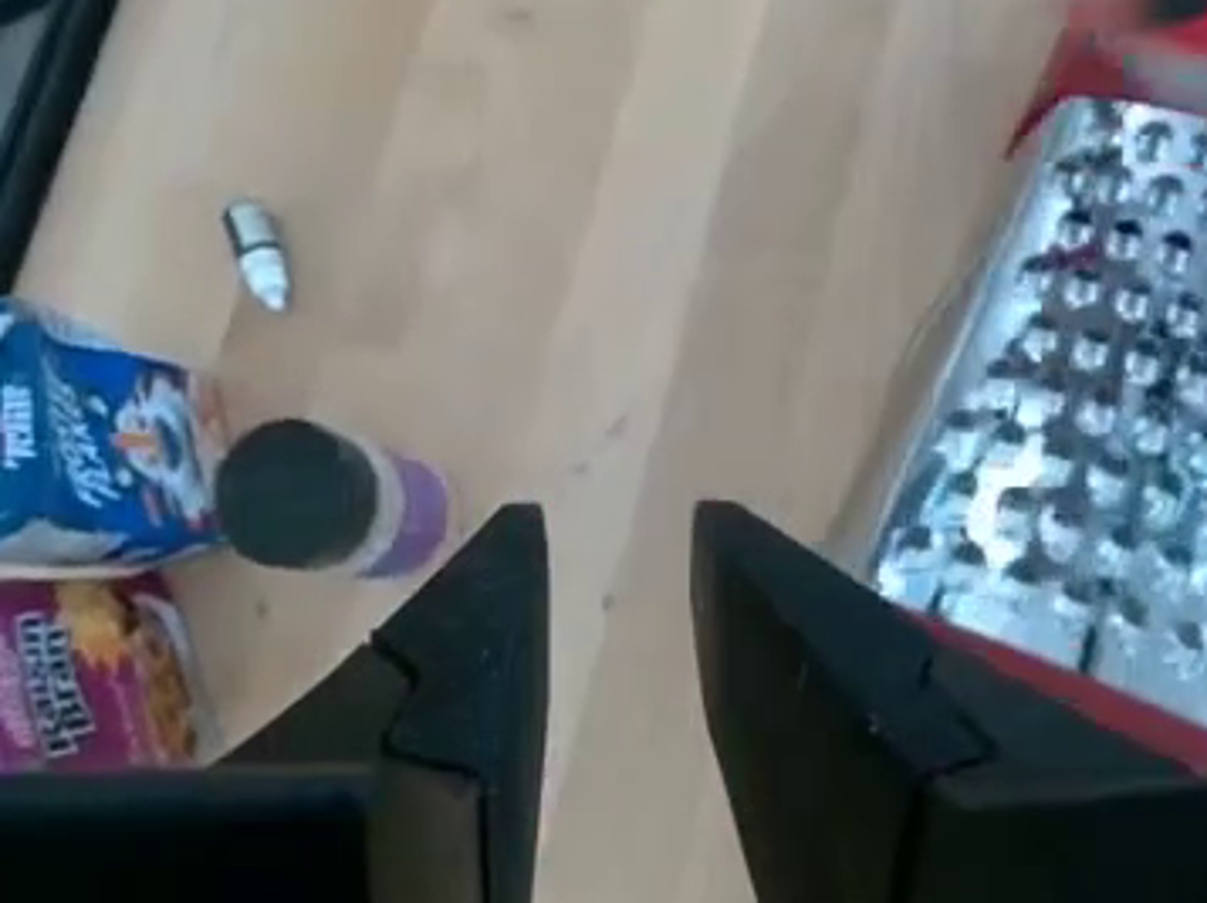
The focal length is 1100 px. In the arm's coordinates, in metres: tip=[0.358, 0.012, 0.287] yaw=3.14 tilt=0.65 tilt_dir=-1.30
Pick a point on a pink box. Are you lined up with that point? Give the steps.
Pink box: at (32, 678)
Going straight down, the gripper lands at: (712, 627)
Gap right in the picture ≈ -0.208 m
Gap up in the picture ≈ -0.016 m
Picture right, in the arm's axes = (cos(yaw), sin(yaw)) = (cos(3.14), sin(3.14)) = (-1.000, 0.002)
Picture up, in the arm's axes = (-sin(yaw), cos(yaw)) = (-0.002, -1.000)
Move = gap right * picture right + gap up * picture up = -0.208 * (-1.000, 0.002) + (-0.016) * (-0.002, -1.000) = (0.208, 0.016) m
Goal = tip + move = (0.358, 0.012) + (0.208, 0.016) = (0.566, 0.028) m
Distance to move = sqrt(0.208^2 + 0.016^2) = 0.209 m
Lined up (within 0.02 m)? 0.209 >= 0.02, so no
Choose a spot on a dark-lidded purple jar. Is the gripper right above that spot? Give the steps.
Dark-lidded purple jar: at (316, 498)
Going straight down, the gripper lands at: (712, 627)
Gap right in the picture ≈ -0.107 m
Gap up in the picture ≈ 0.034 m
Picture right, in the arm's axes = (cos(yaw), sin(yaw)) = (cos(3.14), sin(3.14)) = (-1.000, 0.002)
Picture up, in the arm's axes = (-sin(yaw), cos(yaw)) = (-0.002, -1.000)
Move = gap right * picture right + gap up * picture up = -0.107 * (-1.000, 0.002) + 0.034 * (-0.002, -1.000) = (0.107, -0.034) m
Goal = tip + move = (0.358, 0.012) + (0.107, -0.034) = (0.465, -0.022) m
Distance to move = sqrt(0.107^2 + (-0.034)^2) = 0.112 m
Lined up (within 0.02 m)? 0.112 >= 0.02, so no
